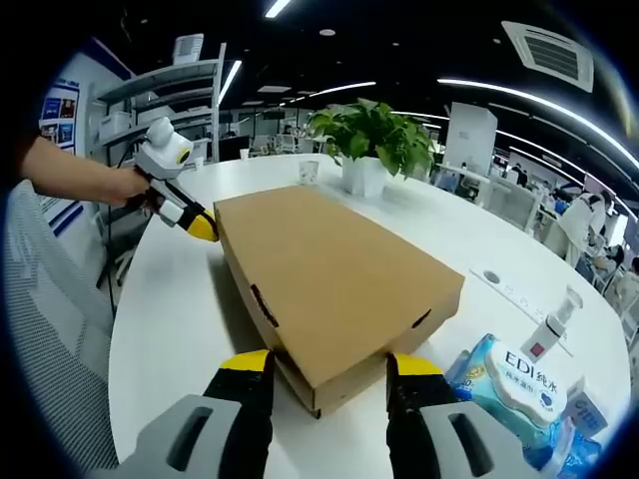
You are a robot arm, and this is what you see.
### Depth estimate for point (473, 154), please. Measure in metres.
Roughly 3.740 m from the viewpoint.

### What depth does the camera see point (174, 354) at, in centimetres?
15.9 cm, roughly.

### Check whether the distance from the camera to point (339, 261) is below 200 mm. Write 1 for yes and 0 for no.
1

